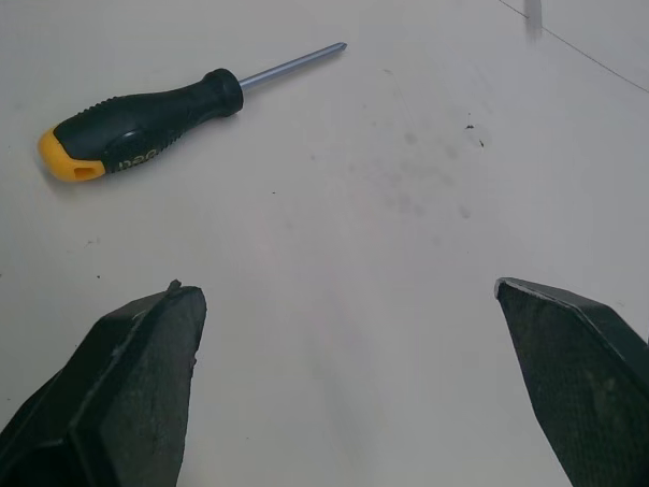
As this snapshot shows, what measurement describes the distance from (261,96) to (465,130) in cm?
11.9

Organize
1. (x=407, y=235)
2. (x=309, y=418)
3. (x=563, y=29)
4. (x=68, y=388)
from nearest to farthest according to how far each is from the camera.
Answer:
(x=68, y=388) < (x=309, y=418) < (x=407, y=235) < (x=563, y=29)

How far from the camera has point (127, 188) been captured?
175mm

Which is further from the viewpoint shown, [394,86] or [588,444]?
[394,86]

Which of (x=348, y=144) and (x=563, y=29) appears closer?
(x=348, y=144)

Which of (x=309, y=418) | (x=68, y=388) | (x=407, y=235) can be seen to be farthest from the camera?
(x=407, y=235)

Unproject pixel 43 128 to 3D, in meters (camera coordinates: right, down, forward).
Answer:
(-0.116, -0.047, 0.173)

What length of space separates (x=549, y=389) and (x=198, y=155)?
0.164m

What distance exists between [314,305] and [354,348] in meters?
0.025

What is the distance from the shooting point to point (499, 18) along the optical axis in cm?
29.0

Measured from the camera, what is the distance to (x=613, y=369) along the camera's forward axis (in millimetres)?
61

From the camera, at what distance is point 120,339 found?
0.214ft

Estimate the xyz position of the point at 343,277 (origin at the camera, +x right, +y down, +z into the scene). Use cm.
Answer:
(0.8, 1.5, 19.2)

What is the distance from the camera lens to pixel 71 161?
0.150m

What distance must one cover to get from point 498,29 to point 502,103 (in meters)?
0.063

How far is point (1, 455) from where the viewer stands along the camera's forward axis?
0.054m

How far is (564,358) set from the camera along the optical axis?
0.073 meters

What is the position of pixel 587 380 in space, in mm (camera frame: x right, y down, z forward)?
(42, 22, 67)

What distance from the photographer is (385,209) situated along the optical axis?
8.37 inches

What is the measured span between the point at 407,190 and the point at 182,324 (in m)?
0.160

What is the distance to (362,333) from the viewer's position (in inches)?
7.23

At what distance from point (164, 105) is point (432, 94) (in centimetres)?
15.2
